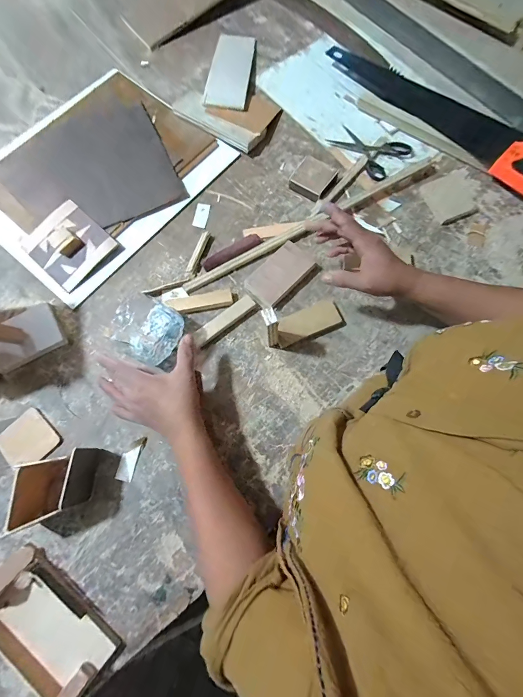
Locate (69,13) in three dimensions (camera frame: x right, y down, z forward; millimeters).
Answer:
(-420, -734, 683)

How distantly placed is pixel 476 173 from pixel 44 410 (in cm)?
81.7

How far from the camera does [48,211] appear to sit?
0.522m

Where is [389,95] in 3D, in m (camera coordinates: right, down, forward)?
(0.245, -0.485, 0.597)

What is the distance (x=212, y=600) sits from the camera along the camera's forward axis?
0.309 meters

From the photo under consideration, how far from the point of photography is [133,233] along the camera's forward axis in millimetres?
524

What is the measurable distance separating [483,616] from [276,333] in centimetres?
36.8

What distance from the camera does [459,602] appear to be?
0.146 metres

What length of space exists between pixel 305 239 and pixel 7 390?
0.511m

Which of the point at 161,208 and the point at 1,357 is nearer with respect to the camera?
the point at 1,357

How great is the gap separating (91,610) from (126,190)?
60.4cm

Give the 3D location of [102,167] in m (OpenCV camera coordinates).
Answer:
(-0.268, -0.304, 0.523)

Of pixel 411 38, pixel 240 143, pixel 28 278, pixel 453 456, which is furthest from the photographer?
pixel 411 38

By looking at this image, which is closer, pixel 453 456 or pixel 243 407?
pixel 453 456

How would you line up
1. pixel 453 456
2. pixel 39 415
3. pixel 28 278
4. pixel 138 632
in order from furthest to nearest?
pixel 28 278, pixel 39 415, pixel 138 632, pixel 453 456

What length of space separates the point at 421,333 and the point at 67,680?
0.628 meters

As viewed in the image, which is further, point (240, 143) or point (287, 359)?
point (240, 143)

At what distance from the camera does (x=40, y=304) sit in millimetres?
478

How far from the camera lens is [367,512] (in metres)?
0.203

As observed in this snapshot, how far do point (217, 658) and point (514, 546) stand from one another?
286mm

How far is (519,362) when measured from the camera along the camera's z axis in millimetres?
214

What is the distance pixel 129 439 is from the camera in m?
0.441

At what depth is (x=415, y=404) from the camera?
0.270 meters
